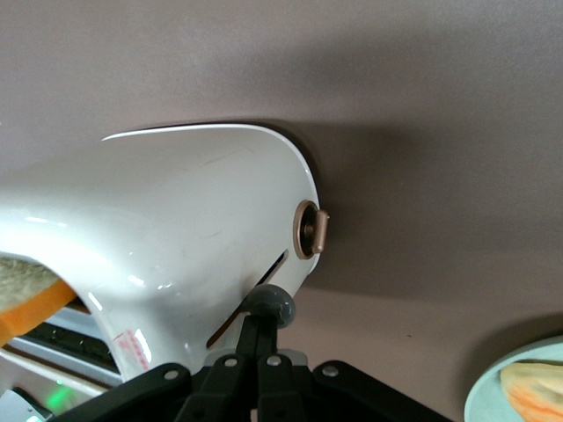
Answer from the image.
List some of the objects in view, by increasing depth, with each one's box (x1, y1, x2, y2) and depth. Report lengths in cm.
1. orange sponge: [0, 258, 76, 346]; 16.2 cm
2. bread slice: [500, 362, 563, 422]; 22.6 cm
3. light green plate: [464, 336, 563, 422]; 26.3 cm

